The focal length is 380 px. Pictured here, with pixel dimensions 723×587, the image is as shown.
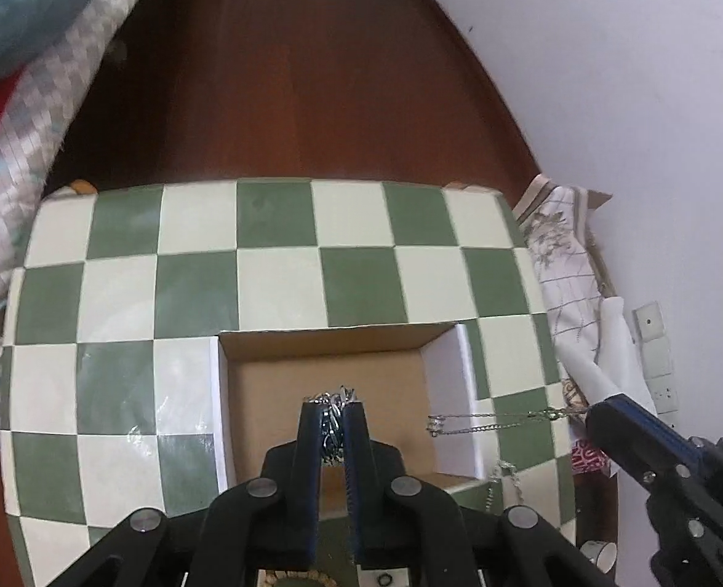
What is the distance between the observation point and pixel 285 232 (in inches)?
13.66

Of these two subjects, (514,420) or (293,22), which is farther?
(293,22)

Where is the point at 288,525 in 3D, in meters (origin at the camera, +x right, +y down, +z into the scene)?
(-0.015, 0.049, 0.068)

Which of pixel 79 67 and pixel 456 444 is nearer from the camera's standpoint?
pixel 456 444

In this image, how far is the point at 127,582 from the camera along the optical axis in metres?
0.04

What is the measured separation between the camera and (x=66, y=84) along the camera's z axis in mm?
369

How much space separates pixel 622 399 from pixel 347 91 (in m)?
1.21

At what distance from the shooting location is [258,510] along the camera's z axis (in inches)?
2.71

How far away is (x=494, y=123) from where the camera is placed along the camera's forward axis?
1243 millimetres

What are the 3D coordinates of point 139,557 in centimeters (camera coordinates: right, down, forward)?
(-4.1, 5.0, 4.9)

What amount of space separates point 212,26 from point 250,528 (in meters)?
1.60

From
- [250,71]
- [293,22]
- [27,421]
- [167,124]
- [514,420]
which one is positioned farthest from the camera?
[293,22]

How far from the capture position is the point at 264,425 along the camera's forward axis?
0.28 meters

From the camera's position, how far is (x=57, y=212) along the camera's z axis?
0.29 metres

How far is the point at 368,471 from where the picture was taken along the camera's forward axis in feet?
0.27

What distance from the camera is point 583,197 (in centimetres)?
71.3

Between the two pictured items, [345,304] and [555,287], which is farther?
[555,287]

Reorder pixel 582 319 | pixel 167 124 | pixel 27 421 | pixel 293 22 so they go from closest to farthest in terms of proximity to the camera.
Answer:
pixel 27 421 → pixel 582 319 → pixel 167 124 → pixel 293 22

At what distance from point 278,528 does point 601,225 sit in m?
1.06

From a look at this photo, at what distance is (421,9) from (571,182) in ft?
4.29

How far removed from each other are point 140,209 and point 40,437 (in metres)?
0.24

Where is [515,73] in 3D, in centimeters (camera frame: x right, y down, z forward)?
(55.9, -77.9, 109.2)

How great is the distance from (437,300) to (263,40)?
1.27 metres
